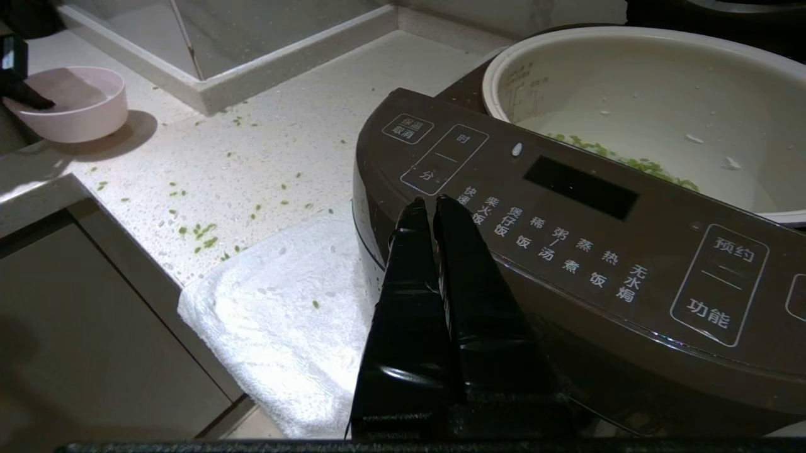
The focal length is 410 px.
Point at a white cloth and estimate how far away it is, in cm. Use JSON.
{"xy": [286, 345], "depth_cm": 32.9}
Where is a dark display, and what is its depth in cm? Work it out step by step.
Position in the image: (594, 192)
Edge pixels: (531, 167), (631, 207)
Apparent span = sqrt((631 - 531)^2 + (207 - 167)^2) = 108 px
True span ≈ 4.2 cm
Distance = focal length * true span / apparent span = 410 * 4.2 / 108 = 15.9 cm
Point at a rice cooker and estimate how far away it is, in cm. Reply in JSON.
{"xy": [656, 274], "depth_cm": 13.9}
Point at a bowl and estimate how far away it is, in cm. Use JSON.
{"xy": [85, 89], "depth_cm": 53.7}
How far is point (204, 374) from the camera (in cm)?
89.5
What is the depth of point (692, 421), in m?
0.128
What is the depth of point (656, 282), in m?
0.137
